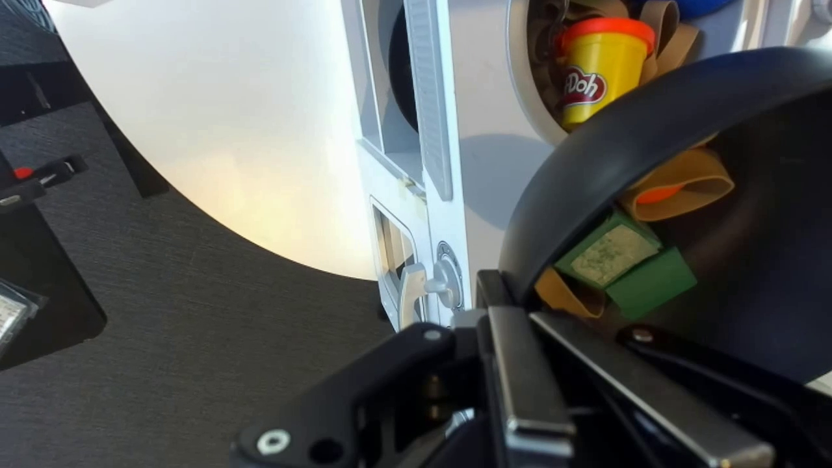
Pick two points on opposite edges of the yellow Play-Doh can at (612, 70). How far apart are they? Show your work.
Physical span ~ 4.2 cm
Edges: (564, 73), (643, 69)
Span in the image = sqrt((643 - 564)**2 + (73 - 69)**2) = 79 px
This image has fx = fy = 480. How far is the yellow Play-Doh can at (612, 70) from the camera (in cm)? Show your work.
Depth = focal length * physical span / span in the image = 480 * 4.2 / 79 = 25.5 cm
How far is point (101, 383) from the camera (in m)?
1.491
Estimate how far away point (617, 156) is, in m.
0.121
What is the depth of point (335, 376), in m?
0.097
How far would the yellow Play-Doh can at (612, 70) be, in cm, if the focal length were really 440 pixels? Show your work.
Depth = focal length * physical span / span in the image = 440 * 4.2 / 79 = 23.4 cm
